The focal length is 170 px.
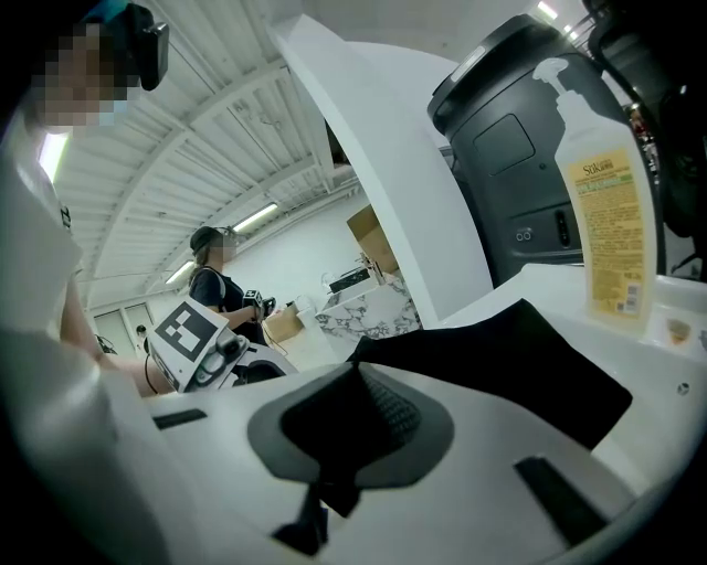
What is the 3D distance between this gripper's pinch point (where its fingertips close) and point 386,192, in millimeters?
465

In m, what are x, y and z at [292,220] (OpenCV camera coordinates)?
(-1.552, -1.544, 3.769)

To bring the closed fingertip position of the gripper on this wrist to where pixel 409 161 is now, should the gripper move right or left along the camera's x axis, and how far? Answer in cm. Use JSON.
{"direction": "right", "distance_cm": 16.7}

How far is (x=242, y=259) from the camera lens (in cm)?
390.4

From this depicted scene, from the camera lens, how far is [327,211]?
388.3 centimetres

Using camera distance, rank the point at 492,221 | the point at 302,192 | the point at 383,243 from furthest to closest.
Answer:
1. the point at 302,192
2. the point at 383,243
3. the point at 492,221

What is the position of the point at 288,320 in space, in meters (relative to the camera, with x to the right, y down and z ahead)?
(-1.515, 0.840, 3.567)

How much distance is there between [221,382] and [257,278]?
4575 mm

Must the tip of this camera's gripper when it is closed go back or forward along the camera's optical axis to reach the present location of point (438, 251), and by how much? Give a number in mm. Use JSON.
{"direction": "forward", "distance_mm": 354}

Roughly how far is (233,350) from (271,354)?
53mm

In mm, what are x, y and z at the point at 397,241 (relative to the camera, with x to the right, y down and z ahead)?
(141, -145, 553)

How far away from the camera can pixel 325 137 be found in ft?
6.278

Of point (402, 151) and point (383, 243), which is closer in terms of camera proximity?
point (402, 151)

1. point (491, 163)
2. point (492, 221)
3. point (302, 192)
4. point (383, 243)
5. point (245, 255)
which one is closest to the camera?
point (491, 163)

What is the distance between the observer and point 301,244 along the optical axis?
394.6 cm

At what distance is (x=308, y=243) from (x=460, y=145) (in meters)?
3.899

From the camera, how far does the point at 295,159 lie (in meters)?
2.430

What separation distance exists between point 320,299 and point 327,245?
139.3 cm

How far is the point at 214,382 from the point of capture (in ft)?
0.437

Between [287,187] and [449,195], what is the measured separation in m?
3.578

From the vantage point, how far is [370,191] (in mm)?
561

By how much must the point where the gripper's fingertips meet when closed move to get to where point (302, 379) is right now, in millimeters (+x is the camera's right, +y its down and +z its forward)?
(-23, 0, -25)

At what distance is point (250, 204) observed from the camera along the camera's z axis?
2810 millimetres

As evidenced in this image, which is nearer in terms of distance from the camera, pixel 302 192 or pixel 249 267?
pixel 302 192

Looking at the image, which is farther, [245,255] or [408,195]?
[245,255]

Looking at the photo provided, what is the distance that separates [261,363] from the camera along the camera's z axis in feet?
0.603

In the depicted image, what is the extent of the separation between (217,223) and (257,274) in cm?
166.1
